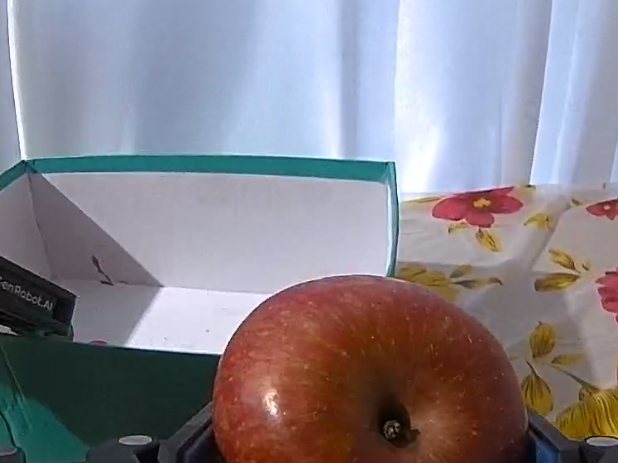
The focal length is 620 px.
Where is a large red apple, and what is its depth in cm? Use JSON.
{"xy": [369, 417], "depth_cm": 10.1}
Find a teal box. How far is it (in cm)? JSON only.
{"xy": [167, 250], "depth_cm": 44.8}
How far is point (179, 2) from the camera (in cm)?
47.9
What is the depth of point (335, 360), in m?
0.10
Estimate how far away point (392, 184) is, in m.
0.37
